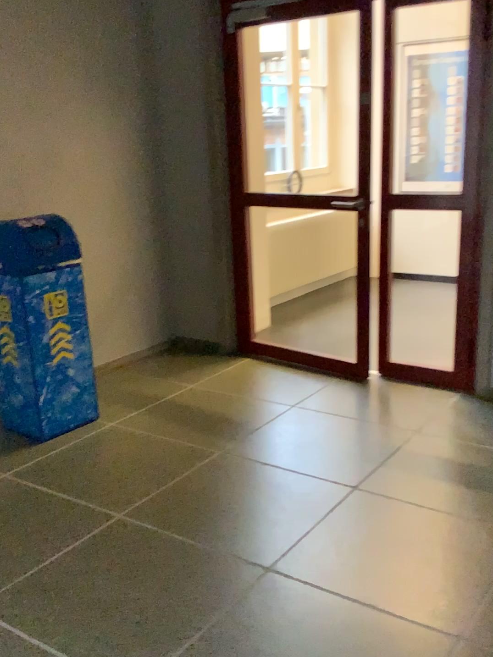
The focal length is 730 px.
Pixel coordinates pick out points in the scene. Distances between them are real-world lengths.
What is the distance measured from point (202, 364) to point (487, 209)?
80.1 inches

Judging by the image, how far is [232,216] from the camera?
4.77 m

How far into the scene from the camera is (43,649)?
217 cm

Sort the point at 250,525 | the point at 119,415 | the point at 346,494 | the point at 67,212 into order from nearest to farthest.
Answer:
the point at 250,525, the point at 346,494, the point at 119,415, the point at 67,212

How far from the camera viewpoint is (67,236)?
3701 millimetres

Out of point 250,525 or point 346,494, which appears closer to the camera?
point 250,525

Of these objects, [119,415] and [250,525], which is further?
[119,415]

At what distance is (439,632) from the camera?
7.08ft

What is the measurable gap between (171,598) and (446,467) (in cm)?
141

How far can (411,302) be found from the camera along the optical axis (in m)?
4.67

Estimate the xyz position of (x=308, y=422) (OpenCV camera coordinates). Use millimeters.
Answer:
(323, 490, 3761)

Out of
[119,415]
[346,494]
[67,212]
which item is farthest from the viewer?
[67,212]

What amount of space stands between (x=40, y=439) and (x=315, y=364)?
1766mm

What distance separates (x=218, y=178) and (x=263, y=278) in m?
0.74

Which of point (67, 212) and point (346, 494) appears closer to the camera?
point (346, 494)

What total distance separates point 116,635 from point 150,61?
3.64m

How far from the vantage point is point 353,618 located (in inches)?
88.1

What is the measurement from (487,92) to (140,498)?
2.57m

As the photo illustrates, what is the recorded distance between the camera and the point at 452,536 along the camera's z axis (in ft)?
8.71

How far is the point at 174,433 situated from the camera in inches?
146

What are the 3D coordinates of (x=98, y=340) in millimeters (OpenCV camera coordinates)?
(-938, 75, 4638)

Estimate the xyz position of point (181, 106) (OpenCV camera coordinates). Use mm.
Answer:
(-423, -1443, 4759)

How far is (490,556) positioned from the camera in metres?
2.52
